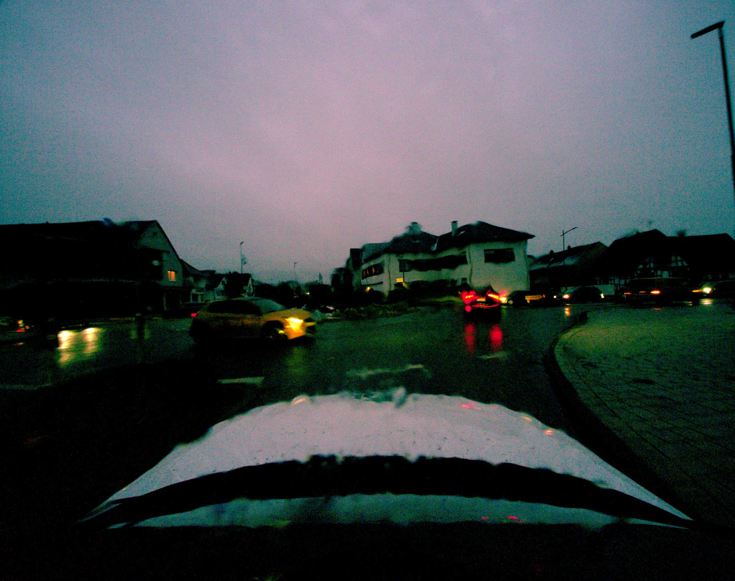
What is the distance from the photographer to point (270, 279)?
1581 centimetres

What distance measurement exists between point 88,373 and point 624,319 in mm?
15192

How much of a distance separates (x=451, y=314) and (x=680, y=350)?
10.6 meters

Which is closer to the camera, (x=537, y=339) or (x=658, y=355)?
(x=658, y=355)

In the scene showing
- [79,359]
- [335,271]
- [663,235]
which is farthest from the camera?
[335,271]

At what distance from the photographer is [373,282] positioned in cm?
4496

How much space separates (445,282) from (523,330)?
30311 mm

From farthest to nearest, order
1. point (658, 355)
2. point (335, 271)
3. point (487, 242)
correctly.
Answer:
point (335, 271) > point (487, 242) > point (658, 355)

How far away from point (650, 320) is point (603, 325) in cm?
165

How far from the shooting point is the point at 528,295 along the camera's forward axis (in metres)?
22.2

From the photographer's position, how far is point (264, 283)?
1568cm

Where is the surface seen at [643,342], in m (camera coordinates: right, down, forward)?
(5.73, 1.11, 5.82)

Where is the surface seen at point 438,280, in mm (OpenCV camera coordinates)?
(8914, -1123, 37446)

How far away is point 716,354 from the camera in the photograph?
4791 millimetres

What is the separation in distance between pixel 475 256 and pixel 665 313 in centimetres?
2350

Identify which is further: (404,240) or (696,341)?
(404,240)

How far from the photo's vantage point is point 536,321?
10.8 meters

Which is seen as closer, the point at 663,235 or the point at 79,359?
the point at 79,359

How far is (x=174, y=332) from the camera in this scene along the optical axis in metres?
12.4

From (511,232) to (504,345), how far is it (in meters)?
31.0

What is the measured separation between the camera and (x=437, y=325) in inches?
434

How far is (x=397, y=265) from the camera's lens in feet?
127

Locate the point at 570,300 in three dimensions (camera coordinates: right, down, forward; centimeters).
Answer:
(1801, 103, 2504)
